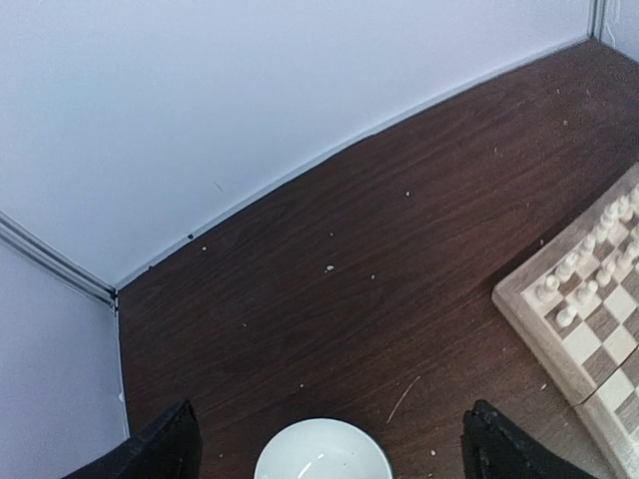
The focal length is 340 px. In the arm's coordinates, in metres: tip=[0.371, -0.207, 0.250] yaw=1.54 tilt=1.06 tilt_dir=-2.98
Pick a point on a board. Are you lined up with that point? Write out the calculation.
Board: pixel (586, 344)
Where the gripper would land if lowered straight down: (410, 440)
Gap right in the picture: about 0.177 m
Gap up in the picture: about 0.056 m
Picture right, in the arm's axes = (cos(yaw), sin(yaw)) = (cos(1.54), sin(1.54)) = (0.031, 1.000)
Picture up, in the arm's axes = (-sin(yaw), cos(yaw)) = (-1.000, 0.031)
Move = gap right * picture right + gap up * picture up = 0.177 * (0.031, 1.000) + 0.056 * (-1.000, 0.031) = (-0.051, 0.179) m
New position = tip + move = (0.371, -0.207) + (-0.051, 0.179) = (0.320, -0.028) m
Length of the move = sqrt((-0.051)^2 + 0.179^2) = 0.186 m
Lined up (within 0.02 m)? 0.186 >= 0.02, so no
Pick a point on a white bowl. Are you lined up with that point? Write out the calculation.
White bowl: pixel (314, 448)
Where the gripper would land if lowered straight down: (410, 440)
Gap right in the picture: about -0.082 m
Gap up in the picture: about -0.006 m
Picture right, in the arm's axes = (cos(yaw), sin(yaw)) = (cos(1.54), sin(1.54)) = (0.031, 1.000)
Picture up, in the arm's axes = (-sin(yaw), cos(yaw)) = (-1.000, 0.031)
Move = gap right * picture right + gap up * picture up = -0.082 * (0.031, 1.000) + (-0.006) * (-1.000, 0.031) = (0.003, -0.082) m
New position = tip + move = (0.371, -0.207) + (0.003, -0.082) = (0.374, -0.289) m
Length of the move = sqrt(0.003^2 + (-0.082)^2) = 0.082 m
Lined up (within 0.02 m)? 0.082 >= 0.02, so no
